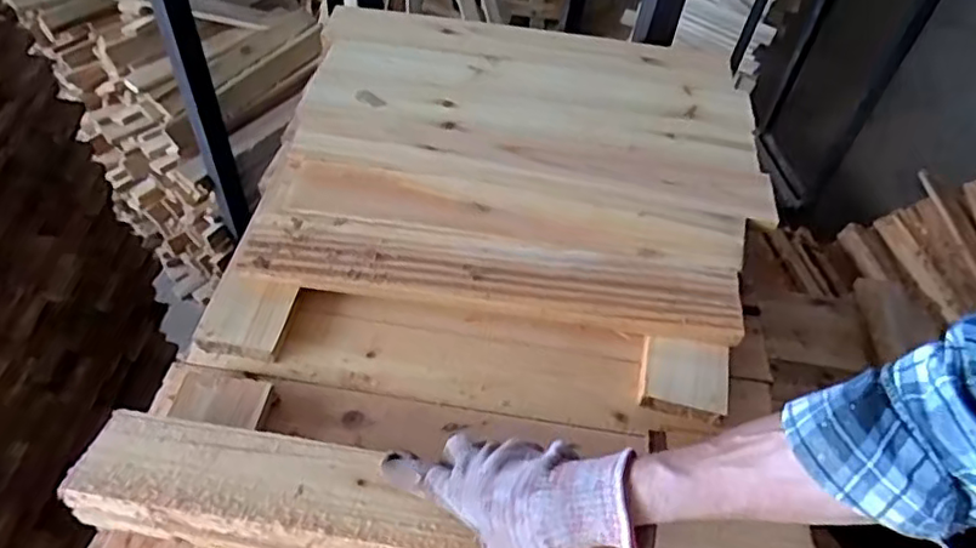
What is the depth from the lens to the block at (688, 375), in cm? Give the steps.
Opposite edges: (638, 381), (729, 381)
Actual size across the line of sight ≈ 7.9 cm
Apparent size = 729 - 638 = 91 px
Focal length ≈ 710 px
Distance = focal length * actual size / apparent size = 710 * 7.9 / 91 = 61.6 cm
